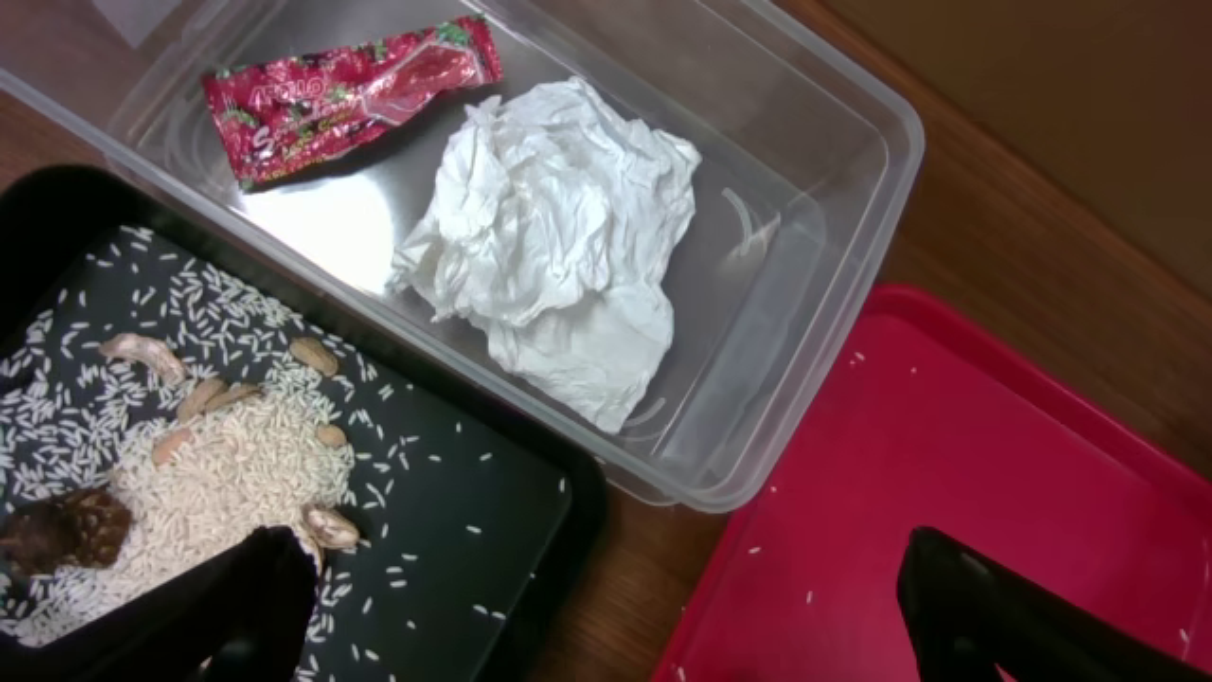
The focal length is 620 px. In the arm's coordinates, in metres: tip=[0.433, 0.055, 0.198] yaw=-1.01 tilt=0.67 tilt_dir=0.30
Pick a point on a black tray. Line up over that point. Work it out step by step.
Black tray: pixel (65, 209)
Spot straight below the gripper: (519, 491)
Error right in the picture ≈ -0.196 m
Error up in the picture ≈ 0.117 m
Picture right, in the arm's axes = (cos(yaw), sin(yaw)) = (cos(-1.01), sin(-1.01)) = (0.532, -0.847)
Picture up, in the arm's axes = (-sin(yaw), cos(yaw)) = (0.847, 0.532)
Move = error right × picture right + error up × picture up = -0.196 × (0.532, -0.847) + 0.117 × (0.847, 0.532) = (-0.005, 0.228) m
Goal = tip + move = (0.433, 0.055) + (-0.005, 0.228) = (0.428, 0.283) m
Length of the move = √((-0.005)² + 0.228²) = 0.228 m
Already lined up (within 0.02 m)? 0.228 ≥ 0.02, so no
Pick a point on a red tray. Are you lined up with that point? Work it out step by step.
Red tray: pixel (944, 442)
Spot straight below the gripper: (519, 491)
Error right in the picture ≈ 0.234 m
Error up in the picture ≈ 0.025 m
Picture right, in the arm's axes = (cos(yaw), sin(yaw)) = (cos(-1.01), sin(-1.01)) = (0.532, -0.847)
Picture up, in the arm's axes = (-sin(yaw), cos(yaw)) = (0.847, 0.532)
Move = error right × picture right + error up × picture up = 0.234 × (0.532, -0.847) + 0.025 × (0.847, 0.532) = (0.146, -0.185) m
Goal = tip + move = (0.433, 0.055) + (0.146, -0.185) = (0.579, -0.130) m
Length of the move = √(0.146² + (-0.185)²) = 0.236 m
Lined up (within 0.02 m)? 0.236 ≥ 0.02, so no
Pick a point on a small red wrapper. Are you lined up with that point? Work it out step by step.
Small red wrapper: pixel (300, 107)
Spot straight below the gripper: (519, 491)
Error right in the picture ≈ -0.109 m
Error up in the picture ≈ 0.177 m
Picture right, in the arm's axes = (cos(yaw), sin(yaw)) = (cos(-1.01), sin(-1.01)) = (0.532, -0.847)
Picture up, in the arm's axes = (-sin(yaw), cos(yaw)) = (0.847, 0.532)
Move = error right × picture right + error up × picture up = -0.109 × (0.532, -0.847) + 0.177 × (0.847, 0.532) = (0.092, 0.186) m
Goal = tip + move = (0.433, 0.055) + (0.092, 0.186) = (0.525, 0.241) m
Length of the move = √(0.092² + 0.186²) = 0.208 m
Lined up (within 0.02 m)? 0.208 ≥ 0.02, so no
